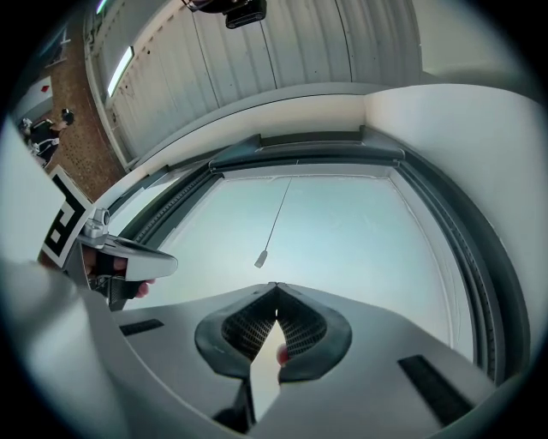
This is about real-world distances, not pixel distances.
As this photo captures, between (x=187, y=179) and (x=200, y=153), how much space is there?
1.241 metres

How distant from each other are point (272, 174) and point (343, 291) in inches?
19.42

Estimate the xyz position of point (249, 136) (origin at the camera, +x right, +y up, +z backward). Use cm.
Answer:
(-24.2, 76.0, -104.8)

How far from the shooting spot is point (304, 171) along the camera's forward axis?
0.496 m

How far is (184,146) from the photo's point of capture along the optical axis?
4.418ft

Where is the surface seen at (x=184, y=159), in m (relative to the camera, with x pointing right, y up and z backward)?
(-1.291, 0.849, -1.503)

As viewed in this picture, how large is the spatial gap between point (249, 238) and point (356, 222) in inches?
10.59

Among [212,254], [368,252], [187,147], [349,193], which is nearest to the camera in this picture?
[368,252]

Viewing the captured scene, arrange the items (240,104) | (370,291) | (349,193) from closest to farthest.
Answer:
(370,291), (349,193), (240,104)

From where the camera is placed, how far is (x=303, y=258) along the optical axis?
0.824 ft

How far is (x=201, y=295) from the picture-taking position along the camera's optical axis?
0.223 m

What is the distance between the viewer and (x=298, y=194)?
42.2 cm

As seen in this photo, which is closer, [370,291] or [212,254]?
[370,291]

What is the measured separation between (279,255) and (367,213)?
0.257 meters

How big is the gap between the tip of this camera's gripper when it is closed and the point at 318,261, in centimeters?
16.3

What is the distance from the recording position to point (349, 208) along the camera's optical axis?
1.076 ft

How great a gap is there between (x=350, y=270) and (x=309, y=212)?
184 mm

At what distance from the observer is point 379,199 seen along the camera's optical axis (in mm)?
330

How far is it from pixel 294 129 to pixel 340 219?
3.345 ft

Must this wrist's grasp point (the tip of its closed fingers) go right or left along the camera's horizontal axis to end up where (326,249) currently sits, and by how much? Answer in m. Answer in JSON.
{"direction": "right", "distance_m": 0.112}

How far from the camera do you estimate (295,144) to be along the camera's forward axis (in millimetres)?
995

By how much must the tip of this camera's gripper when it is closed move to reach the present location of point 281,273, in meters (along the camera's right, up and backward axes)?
(0.017, -0.049, -0.131)

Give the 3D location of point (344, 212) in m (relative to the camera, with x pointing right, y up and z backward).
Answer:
(0.183, 0.021, -0.323)

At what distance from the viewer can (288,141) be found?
3.366 feet

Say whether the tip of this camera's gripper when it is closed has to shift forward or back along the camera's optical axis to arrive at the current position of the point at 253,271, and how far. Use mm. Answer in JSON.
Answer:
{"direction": "forward", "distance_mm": 143}

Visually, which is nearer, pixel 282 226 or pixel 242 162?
pixel 282 226

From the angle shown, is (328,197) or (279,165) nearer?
(328,197)
